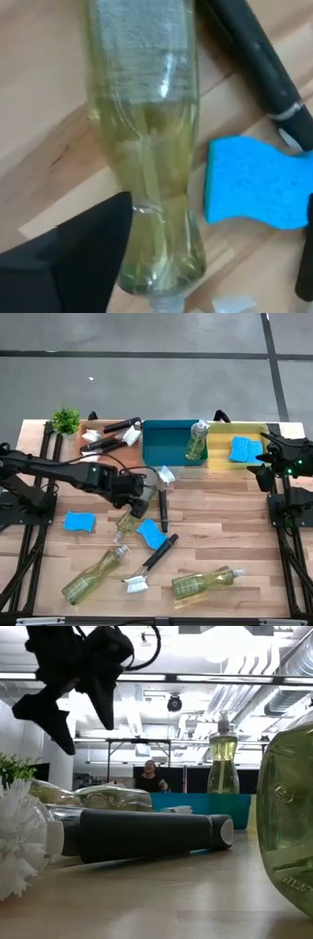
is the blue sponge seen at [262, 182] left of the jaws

no

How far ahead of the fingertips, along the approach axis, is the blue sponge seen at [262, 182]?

4.4 inches

